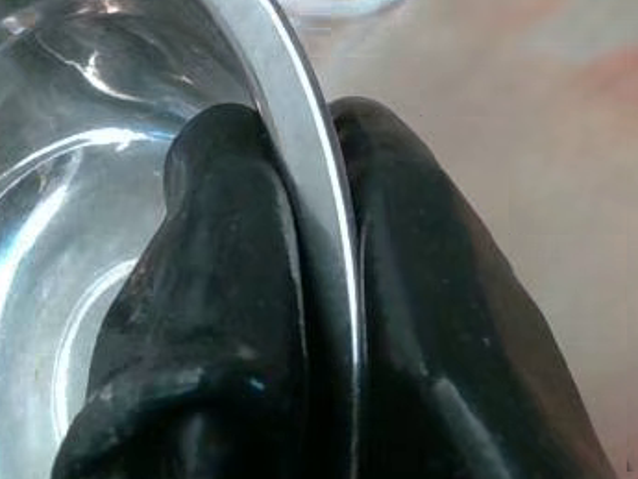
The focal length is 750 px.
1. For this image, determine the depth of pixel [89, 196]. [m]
0.149 meters.
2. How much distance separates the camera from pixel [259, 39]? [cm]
7.6 centimeters.
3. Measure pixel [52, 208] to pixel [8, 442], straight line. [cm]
4.8 centimeters.
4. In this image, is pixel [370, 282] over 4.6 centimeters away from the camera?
Yes.
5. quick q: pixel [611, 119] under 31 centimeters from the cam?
Yes.
